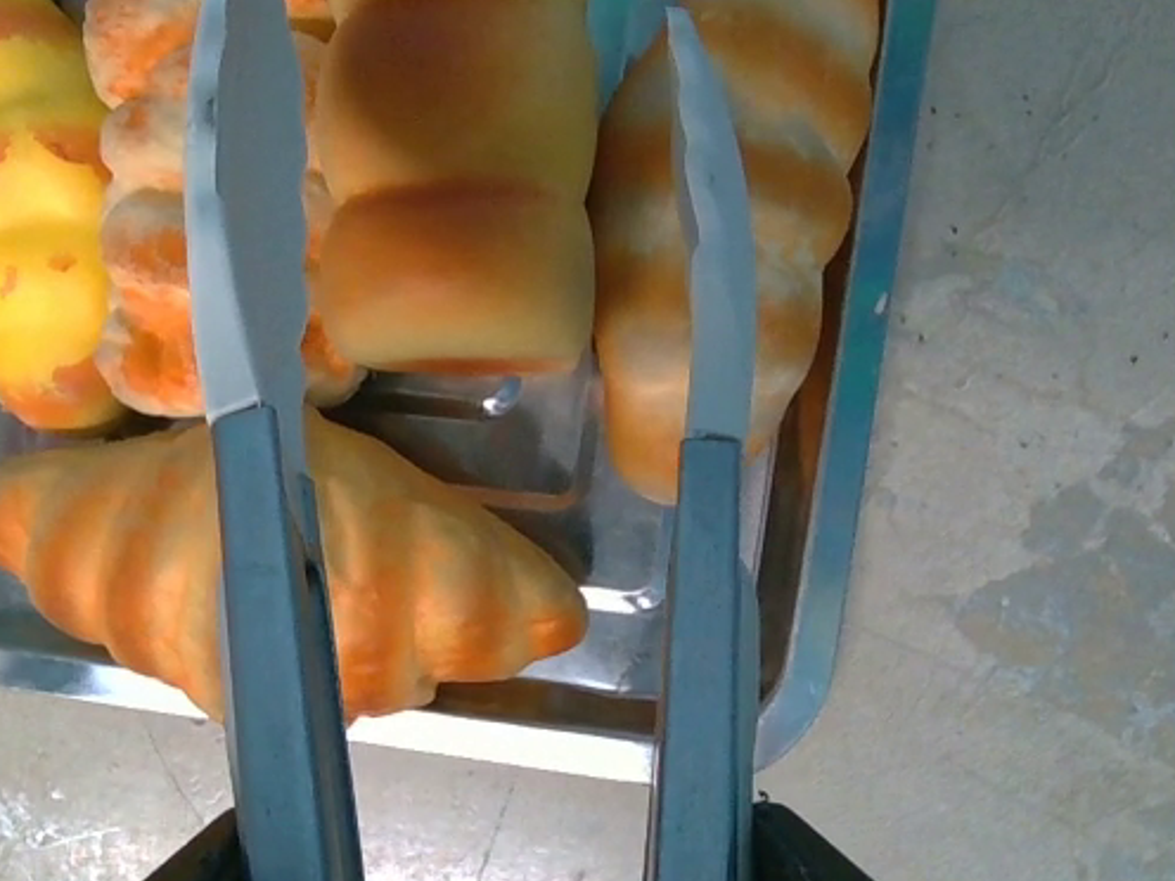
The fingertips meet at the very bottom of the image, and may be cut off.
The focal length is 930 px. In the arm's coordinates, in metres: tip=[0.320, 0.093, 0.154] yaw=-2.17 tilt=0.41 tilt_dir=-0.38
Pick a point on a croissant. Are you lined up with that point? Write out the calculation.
Croissant: pixel (446, 595)
Spot straight below the gripper: (556, 639)
Gap right in the image ≈ -0.021 m
Gap up in the image ≈ 0.012 m
Image right, in the arm's axes = (cos(yaw), sin(yaw)) = (cos(-2.17), sin(-2.17)) = (-0.564, -0.826)
Image up, in the arm's axes = (-sin(yaw), cos(yaw)) = (0.826, -0.564)
Move = gap right × image right + gap up × image up = -0.021 × (-0.564, -0.826) + 0.012 × (0.826, -0.564) = (0.022, 0.011) m
New position = tip + move = (0.320, 0.093) + (0.022, 0.011) = (0.342, 0.104) m
Length of the move = √(0.022² + 0.011²) = 0.025 m
Lined up (within 0.02 m)? 0.025 ≥ 0.02, so no
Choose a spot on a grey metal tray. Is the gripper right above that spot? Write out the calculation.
Grey metal tray: pixel (519, 441)
Spot straight below the gripper: (556, 639)
Gap right in the image ≈ -0.010 m
Gap up in the image ≈ 0.045 m
Image right, in the arm's axes = (cos(yaw), sin(yaw)) = (cos(-2.17), sin(-2.17)) = (-0.564, -0.826)
Image up, in the arm's axes = (-sin(yaw), cos(yaw)) = (0.826, -0.564)
Move = gap right × image right + gap up × image up = -0.010 × (-0.564, -0.826) + 0.045 × (0.826, -0.564) = (0.043, -0.017) m
New position = tip + move = (0.320, 0.093) + (0.043, -0.017) = (0.363, 0.076) m
Length of the move = √(0.043² + (-0.017)²) = 0.046 m
Lined up (within 0.02 m)? 0.046 ≥ 0.02, so no
